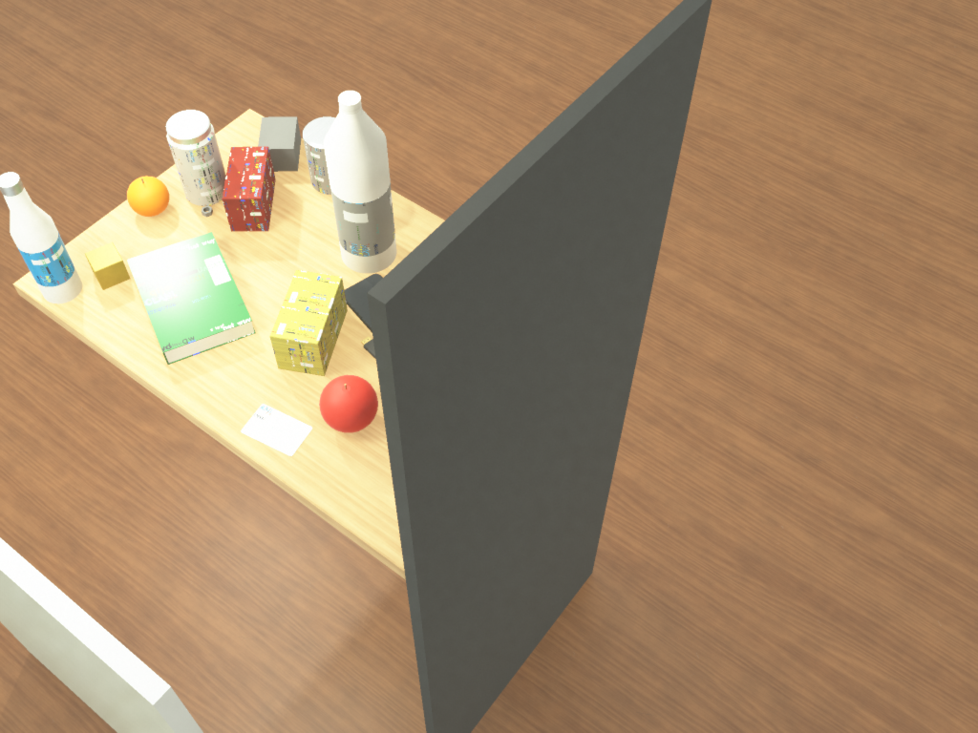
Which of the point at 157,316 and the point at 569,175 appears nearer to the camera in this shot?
the point at 569,175

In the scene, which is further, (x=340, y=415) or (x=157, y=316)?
(x=157, y=316)

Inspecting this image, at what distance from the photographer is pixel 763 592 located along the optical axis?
227.4 cm

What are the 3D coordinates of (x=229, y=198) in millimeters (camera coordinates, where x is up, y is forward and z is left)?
(262, 1629, 403)

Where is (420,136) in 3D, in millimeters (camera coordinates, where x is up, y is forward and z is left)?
(682, 3108, 203)

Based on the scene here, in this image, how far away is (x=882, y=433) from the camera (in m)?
2.514

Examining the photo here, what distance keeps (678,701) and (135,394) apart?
4.787 feet

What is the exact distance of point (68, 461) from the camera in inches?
96.48

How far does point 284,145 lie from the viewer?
1.734 m

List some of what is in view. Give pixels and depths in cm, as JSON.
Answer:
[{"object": "jar", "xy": [197, 157], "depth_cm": 162.9}, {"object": "block", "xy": [107, 265], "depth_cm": 158.6}]

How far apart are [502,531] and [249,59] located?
7.535ft

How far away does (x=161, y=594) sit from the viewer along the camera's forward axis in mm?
2260

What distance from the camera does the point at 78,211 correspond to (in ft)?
9.579

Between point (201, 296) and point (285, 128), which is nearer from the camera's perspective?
point (201, 296)

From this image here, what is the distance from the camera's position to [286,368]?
5.009 feet

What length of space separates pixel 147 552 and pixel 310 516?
0.363 m

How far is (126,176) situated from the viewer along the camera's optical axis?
3.002m

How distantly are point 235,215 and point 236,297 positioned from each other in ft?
0.536
